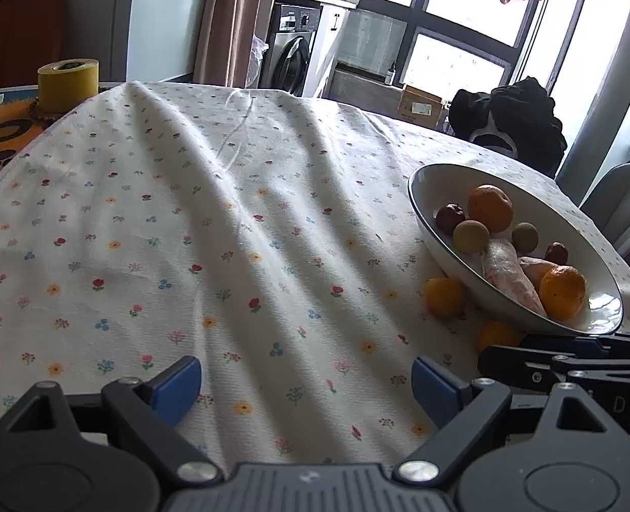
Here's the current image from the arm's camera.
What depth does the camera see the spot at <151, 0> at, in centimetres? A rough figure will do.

roughly 73 cm

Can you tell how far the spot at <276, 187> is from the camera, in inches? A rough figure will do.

roughly 11 in

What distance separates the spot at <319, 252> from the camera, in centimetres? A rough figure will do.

roughly 24 cm

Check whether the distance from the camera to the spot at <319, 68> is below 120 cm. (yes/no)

no

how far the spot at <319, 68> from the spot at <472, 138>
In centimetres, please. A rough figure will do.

roughly 143 cm

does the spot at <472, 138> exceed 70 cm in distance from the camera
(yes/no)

yes

